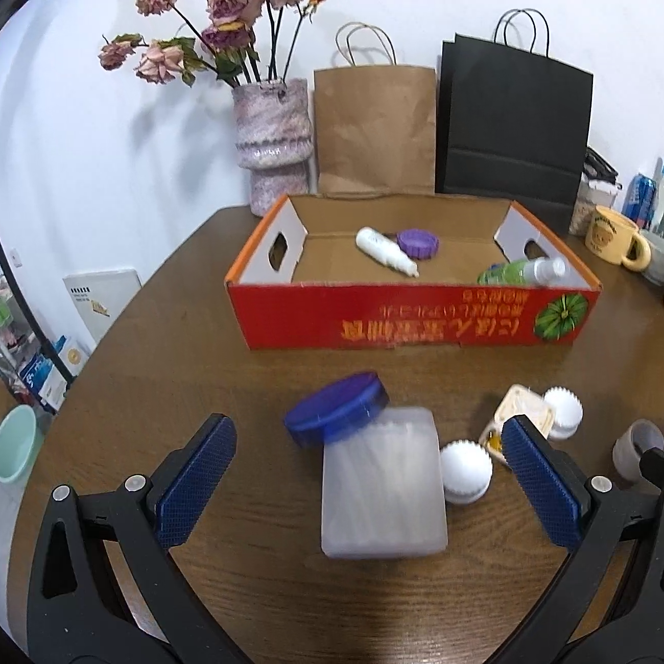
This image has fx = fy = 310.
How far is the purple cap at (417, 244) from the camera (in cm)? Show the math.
Actual span ≈ 5.1 cm
Opposite edges: (398, 244), (438, 244)
Apparent span = 438 - 398 = 40 px
Distance from the camera = focal length × actual span / apparent span = 310 × 5.1 / 40 = 39.5 cm
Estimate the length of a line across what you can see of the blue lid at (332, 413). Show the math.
Actual span ≈ 6.1 cm
Opposite edges: (292, 437), (382, 385)
Apparent span = √((382 - 292)² + (437 - 385)²) = 104 px
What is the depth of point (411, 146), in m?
0.45
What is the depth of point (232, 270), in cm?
23.1
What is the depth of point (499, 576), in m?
0.13
